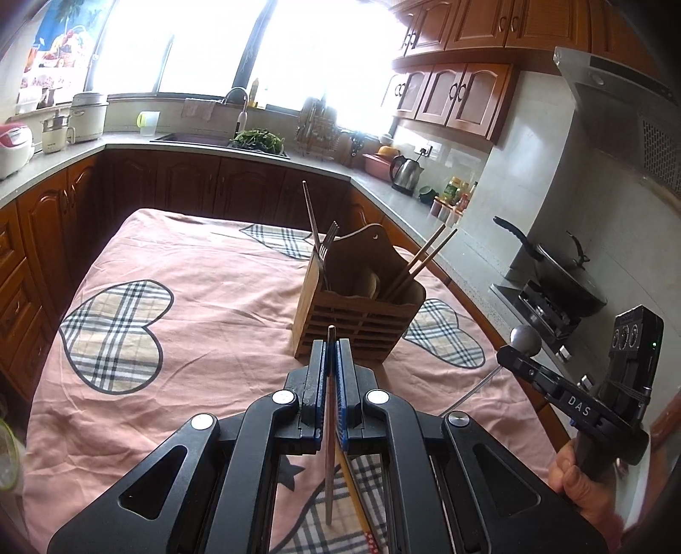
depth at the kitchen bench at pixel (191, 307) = 35.3 cm.
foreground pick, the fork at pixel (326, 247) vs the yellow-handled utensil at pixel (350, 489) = The yellow-handled utensil.
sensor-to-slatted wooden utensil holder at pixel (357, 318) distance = 32.5 cm.
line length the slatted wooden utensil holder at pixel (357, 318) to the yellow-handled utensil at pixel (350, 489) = 20.7 cm.
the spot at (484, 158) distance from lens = 114.9 cm.
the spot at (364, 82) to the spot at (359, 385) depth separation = 161.4 cm.
